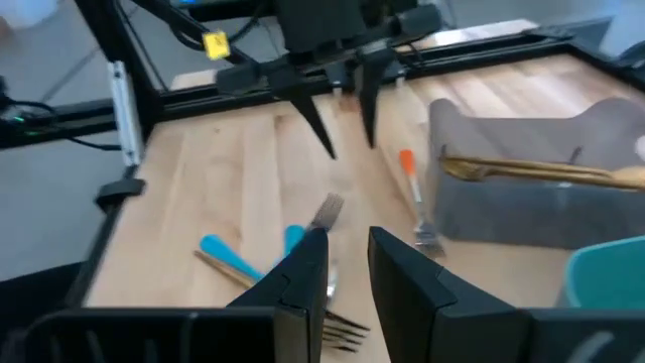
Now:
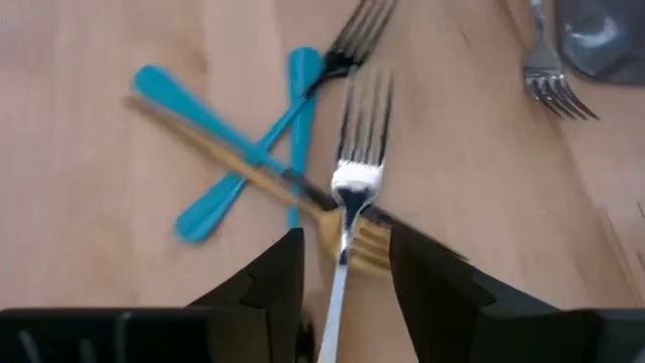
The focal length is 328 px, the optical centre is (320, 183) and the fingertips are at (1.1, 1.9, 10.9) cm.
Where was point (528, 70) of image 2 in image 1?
[416, 234]
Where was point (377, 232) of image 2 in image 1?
[330, 324]
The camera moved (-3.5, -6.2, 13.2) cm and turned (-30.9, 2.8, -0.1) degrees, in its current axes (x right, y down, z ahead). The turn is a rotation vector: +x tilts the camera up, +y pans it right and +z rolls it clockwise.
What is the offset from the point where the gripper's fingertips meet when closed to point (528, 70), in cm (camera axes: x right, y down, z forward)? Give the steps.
Match in image 1: (416, 234)
Lens distortion: small
Without the rotation = (416, 234) rotated by (30.9, -2.8, 0.1) degrees = (404, 51)
Disparity in x = 404 − 528 = -124 px
Pixels from centre = 404 − 320 = 84 px
Depth = (focal length × move right − pixels from centre × move ahead) ÷ disparity = (328 × (-3.5) − 84 × 13.2) ÷ (-124) = (-1148 − 1108.8) ÷ (-124) = -2256.8 ÷ (-124) = 18.2 cm
Right of the camera ≈ 11.7 cm
Down from the camera ≈ -6.4 cm
Offset = (right, down, depth) − fingertips = (11.7, -6.4, 18.2) − (1.1, 1.9, 10.9) = (10.6, -8.3, 7.3) cm
Between the fingers? no
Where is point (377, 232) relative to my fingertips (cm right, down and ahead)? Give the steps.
Match in image 1: (330, 324)
Lens distortion: small
Without the rotation = (330, 324) rotated by (30.9, -2.8, 0.1) degrees = (313, 139)
Disparity in y = 139 − 232 = -93 px
Pixels from centre = 139 − 183 = -44 px
Depth = (focal length × move down − pixels from centre × move ahead) ÷ disparity = (328 × (-6.2) − (-44) × 13.2) ÷ (-93) = (-2033.6 − (-580.8)) ÷ (-93) = -1452.8 ÷ (-93) = 15.6 cm
Right of the camera = (x − centre x) × depth ÷ focal length = (377 − 320) × 15.6 ÷ 328 = 2.7 cm
Down from the camera = (y − centre y) × depth ÷ focal length = (232 − 183) × 15.6 ÷ 328 = 2.3 cm
Offset = (right, down, depth) − fingertips = (2.7, 2.3, 15.6) − (1.1, 1.9, 10.9) = (1.6, 0.4, 4.7) cm
Between the fingers? no
